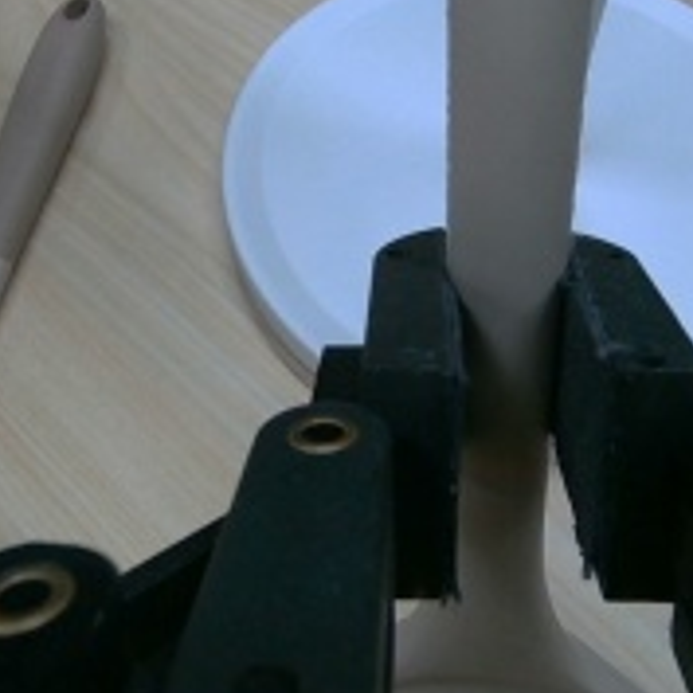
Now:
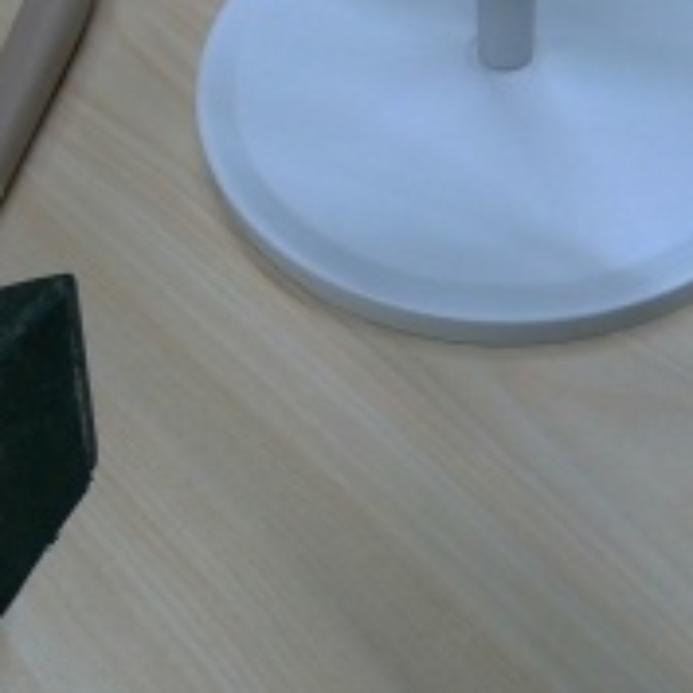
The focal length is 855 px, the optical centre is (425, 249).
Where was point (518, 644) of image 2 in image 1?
out of view
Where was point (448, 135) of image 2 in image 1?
hidden
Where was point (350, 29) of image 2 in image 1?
[377, 117]
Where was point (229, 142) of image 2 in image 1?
[257, 233]
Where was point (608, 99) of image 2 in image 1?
[634, 213]
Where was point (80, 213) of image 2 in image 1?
[95, 297]
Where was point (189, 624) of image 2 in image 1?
out of view
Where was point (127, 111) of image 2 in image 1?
[141, 186]
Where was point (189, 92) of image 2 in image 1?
[207, 169]
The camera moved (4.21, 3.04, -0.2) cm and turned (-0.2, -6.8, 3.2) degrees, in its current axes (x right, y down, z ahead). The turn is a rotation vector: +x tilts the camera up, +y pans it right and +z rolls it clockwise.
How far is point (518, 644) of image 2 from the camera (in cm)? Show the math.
In image 1: out of view, so can't triangulate
Estimated depth ≈ 19.5 cm
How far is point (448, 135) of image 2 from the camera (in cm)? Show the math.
In image 1: hidden, so can't triangulate
Estimated depth ≈ 26.9 cm
